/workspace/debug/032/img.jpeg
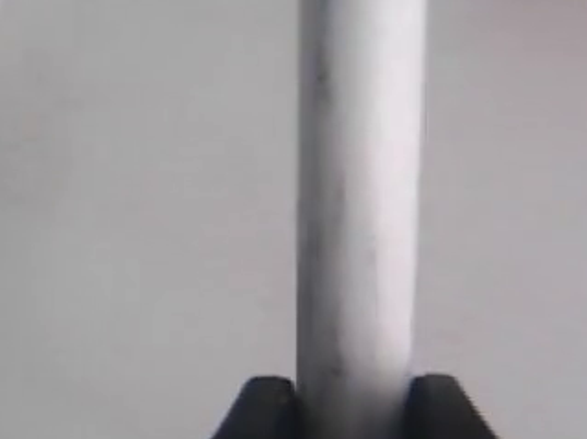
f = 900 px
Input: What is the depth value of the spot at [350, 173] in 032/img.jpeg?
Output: 9.7 cm
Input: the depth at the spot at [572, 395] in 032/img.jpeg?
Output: 22.1 cm
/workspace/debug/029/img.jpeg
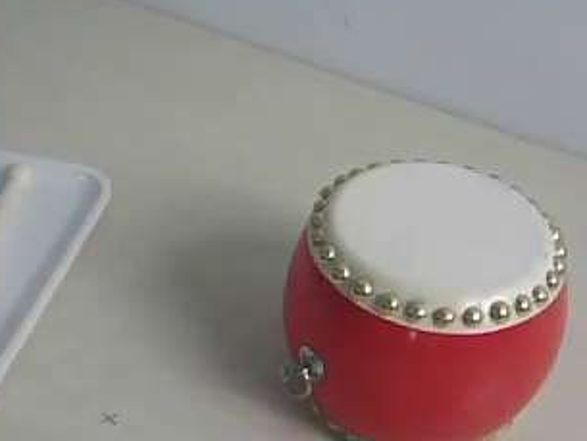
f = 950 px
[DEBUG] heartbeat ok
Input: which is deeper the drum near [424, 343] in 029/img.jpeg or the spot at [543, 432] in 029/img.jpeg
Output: the spot at [543, 432] in 029/img.jpeg
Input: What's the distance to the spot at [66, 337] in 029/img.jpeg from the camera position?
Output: 50.9 cm
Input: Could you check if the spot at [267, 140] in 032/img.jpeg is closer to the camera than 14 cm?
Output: no
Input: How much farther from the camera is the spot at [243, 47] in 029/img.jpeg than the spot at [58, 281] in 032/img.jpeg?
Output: 54.4 cm
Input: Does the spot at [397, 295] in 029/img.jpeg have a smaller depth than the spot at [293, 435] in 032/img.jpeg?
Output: no
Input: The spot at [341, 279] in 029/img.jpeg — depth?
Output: 41.4 cm
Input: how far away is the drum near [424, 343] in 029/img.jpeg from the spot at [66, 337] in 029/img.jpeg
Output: 20.7 cm
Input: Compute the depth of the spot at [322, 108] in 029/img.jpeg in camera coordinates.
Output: 70.5 cm
